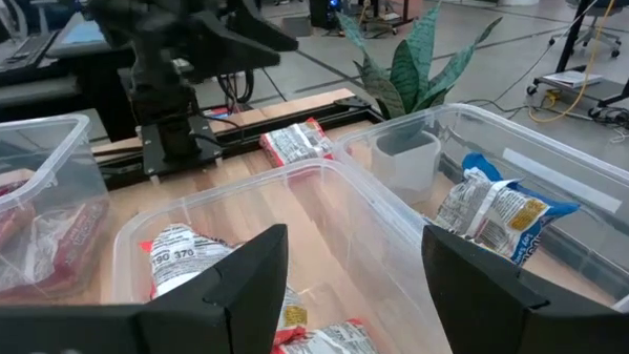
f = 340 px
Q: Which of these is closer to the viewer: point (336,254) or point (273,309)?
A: point (273,309)
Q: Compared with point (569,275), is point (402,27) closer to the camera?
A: no
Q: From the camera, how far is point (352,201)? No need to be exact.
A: 0.30 meters
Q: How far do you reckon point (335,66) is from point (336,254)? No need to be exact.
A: 3.36 meters
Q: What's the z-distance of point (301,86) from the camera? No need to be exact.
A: 3.13 meters
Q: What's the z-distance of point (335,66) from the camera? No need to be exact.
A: 3.52 meters
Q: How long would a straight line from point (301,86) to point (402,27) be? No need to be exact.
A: 2.10 meters
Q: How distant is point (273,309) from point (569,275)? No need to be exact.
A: 0.37 meters
